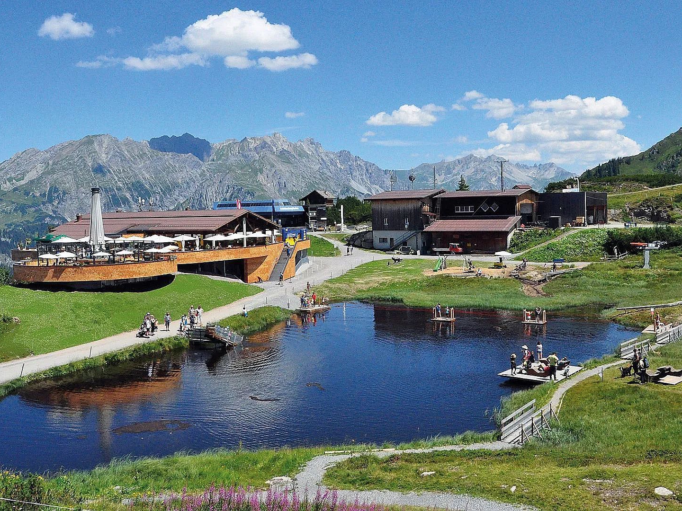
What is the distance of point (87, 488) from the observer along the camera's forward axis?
21.3 metres

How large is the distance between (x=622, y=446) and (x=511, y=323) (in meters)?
33.2

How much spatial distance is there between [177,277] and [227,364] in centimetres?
2360

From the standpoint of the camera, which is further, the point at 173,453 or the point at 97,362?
the point at 97,362

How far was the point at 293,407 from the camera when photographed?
34574 millimetres

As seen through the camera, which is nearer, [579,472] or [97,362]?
[579,472]

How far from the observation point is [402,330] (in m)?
55.6

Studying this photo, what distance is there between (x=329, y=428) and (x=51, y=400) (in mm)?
17559

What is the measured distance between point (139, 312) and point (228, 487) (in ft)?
125

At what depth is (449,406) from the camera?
33.8 metres

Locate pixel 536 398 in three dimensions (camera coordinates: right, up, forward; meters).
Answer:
(10.87, -7.93, 32.58)

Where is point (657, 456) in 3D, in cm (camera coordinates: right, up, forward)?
(1164, -740, 2132)

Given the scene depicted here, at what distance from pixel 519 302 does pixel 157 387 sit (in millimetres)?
40628

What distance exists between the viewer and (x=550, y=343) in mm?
47455

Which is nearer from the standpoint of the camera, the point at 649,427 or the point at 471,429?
the point at 649,427

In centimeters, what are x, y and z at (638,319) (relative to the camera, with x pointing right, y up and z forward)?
(2736, -592, 5351)

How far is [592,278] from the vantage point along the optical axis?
72410 millimetres

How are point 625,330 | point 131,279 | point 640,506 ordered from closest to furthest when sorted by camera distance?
point 640,506
point 625,330
point 131,279

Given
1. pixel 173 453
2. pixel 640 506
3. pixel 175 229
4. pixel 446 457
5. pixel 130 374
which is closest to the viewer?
pixel 640 506

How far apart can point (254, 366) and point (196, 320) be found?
1211 centimetres

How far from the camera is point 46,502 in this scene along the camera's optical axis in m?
17.3

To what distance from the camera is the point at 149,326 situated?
166 feet

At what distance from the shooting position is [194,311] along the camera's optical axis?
54785mm
